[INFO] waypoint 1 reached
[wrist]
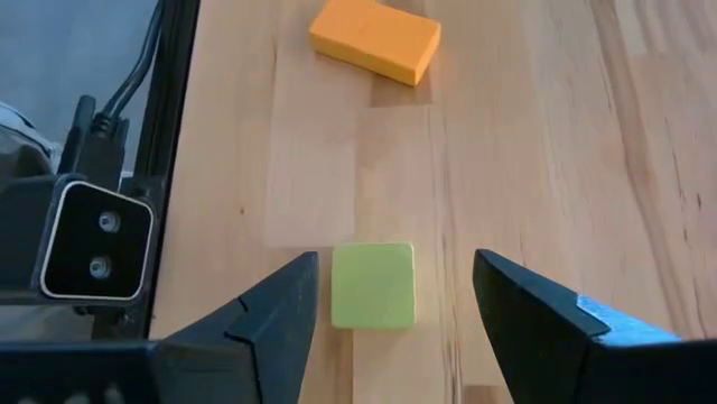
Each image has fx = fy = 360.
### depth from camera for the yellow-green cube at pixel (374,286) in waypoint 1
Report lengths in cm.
13.1 centimeters

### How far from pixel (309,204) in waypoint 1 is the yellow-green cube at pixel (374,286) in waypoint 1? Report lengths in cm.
6.1 centimeters

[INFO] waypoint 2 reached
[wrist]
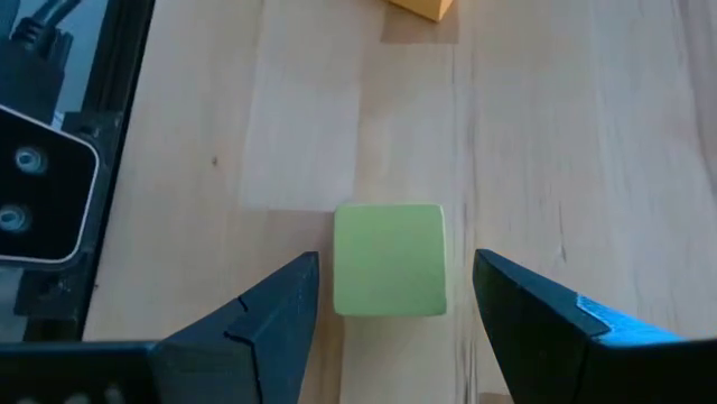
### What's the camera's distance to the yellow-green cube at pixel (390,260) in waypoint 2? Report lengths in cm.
9.9 centimeters

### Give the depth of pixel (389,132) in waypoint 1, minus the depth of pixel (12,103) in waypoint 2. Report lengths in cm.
6.7 centimeters

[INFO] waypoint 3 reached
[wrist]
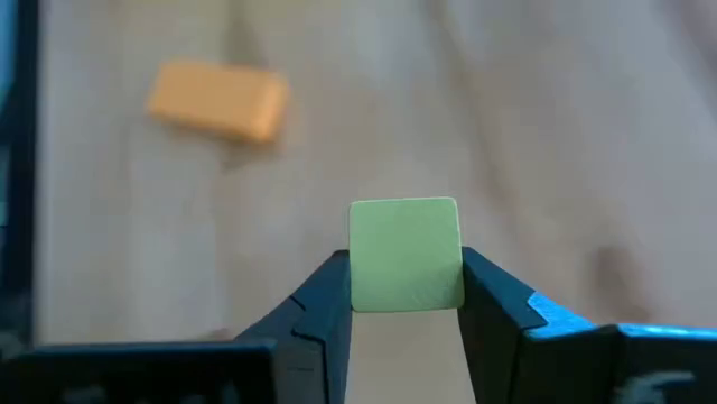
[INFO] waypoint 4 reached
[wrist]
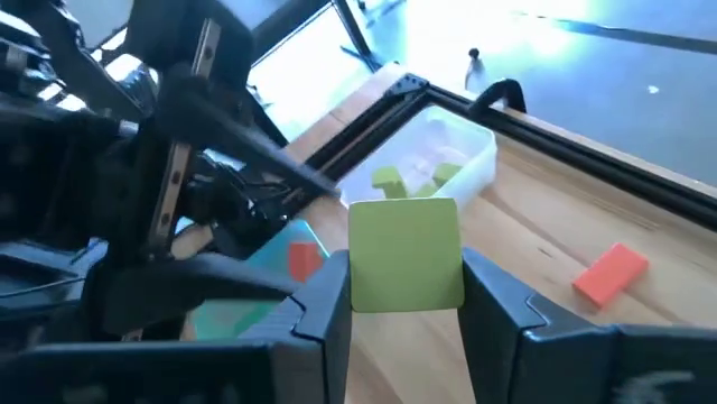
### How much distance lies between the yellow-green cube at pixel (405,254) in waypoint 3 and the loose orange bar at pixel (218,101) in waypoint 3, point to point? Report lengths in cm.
12.4 centimeters

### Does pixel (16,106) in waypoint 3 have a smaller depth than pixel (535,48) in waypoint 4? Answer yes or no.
yes

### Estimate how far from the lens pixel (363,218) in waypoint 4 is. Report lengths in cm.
10.2 centimeters

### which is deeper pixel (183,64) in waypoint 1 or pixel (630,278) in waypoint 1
pixel (183,64) in waypoint 1

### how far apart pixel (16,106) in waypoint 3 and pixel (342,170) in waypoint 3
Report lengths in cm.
19.9 centimeters

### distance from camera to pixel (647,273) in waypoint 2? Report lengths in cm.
12.1 centimeters

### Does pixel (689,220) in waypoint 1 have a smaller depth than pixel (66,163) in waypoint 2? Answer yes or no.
no

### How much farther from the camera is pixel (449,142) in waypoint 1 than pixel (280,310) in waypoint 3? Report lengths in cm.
10.5 centimeters

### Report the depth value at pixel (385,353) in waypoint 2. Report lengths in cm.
12.2 centimeters

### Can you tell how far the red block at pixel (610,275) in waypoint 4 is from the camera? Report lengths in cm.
33.2 centimeters

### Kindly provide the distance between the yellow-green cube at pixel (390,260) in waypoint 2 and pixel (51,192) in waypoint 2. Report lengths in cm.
11.2 centimeters

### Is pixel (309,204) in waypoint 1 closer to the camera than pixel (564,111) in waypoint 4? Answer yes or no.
yes

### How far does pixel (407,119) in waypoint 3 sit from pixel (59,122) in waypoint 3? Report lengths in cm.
19.3 centimeters

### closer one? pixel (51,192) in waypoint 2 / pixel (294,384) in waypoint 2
pixel (294,384) in waypoint 2

